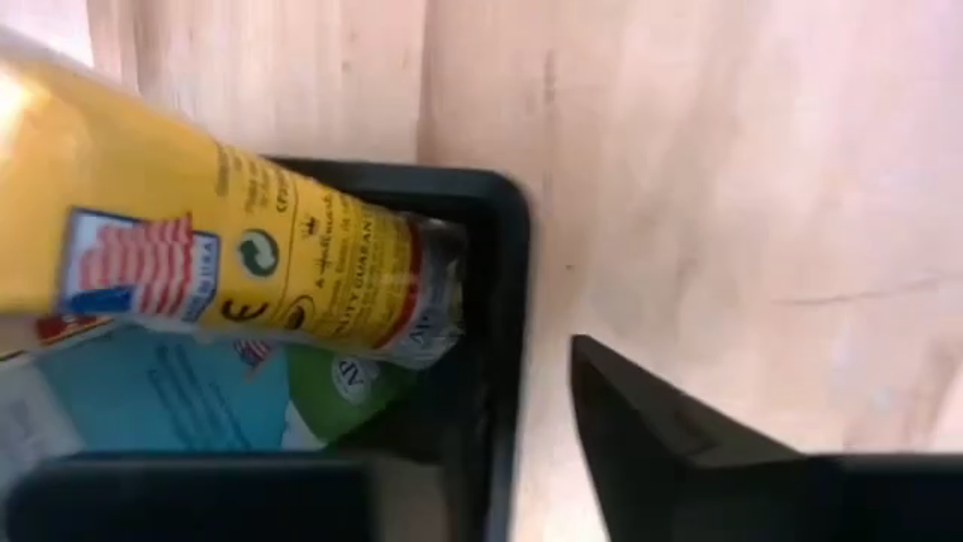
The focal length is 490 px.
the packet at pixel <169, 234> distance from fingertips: 7.4cm
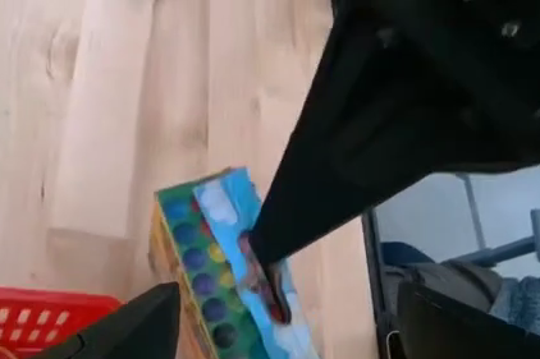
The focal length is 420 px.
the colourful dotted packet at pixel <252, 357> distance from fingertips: 1.9cm
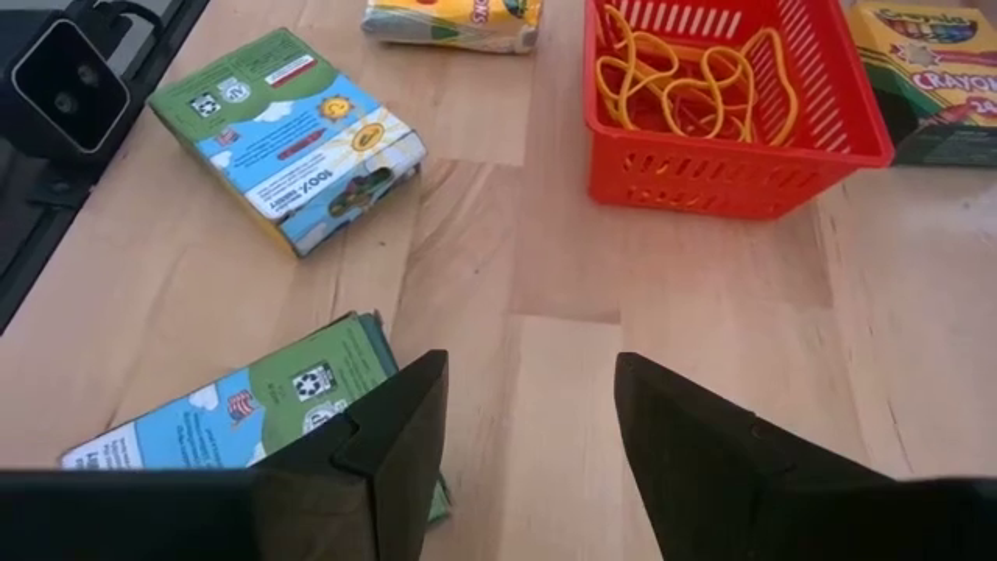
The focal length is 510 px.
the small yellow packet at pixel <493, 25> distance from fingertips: 22.2cm
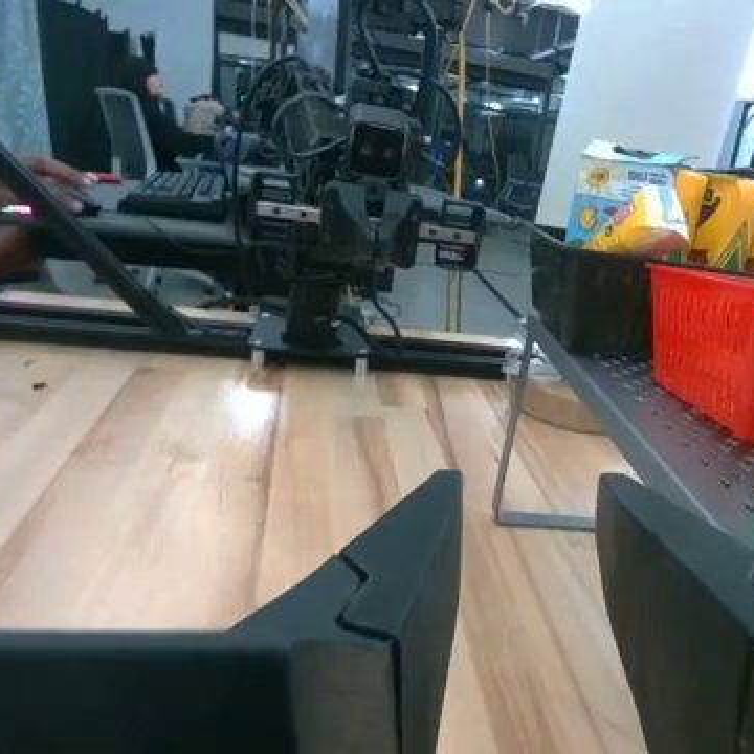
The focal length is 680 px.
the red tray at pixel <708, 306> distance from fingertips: 20.2cm
